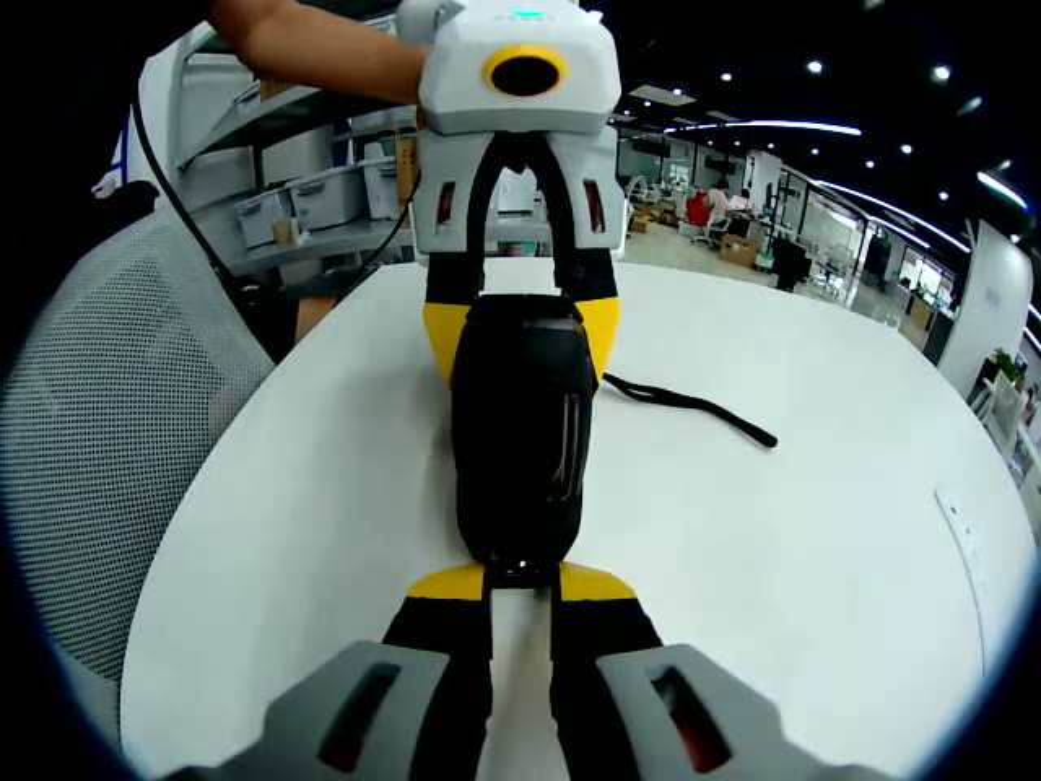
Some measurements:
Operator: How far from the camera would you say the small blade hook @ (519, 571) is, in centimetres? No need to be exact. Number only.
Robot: 10
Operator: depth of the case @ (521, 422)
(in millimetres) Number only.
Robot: 95
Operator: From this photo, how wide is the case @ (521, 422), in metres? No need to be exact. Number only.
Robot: 0.04
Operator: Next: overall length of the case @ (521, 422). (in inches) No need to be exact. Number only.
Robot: 3
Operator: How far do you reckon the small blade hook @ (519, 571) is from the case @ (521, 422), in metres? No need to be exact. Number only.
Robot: 0.05
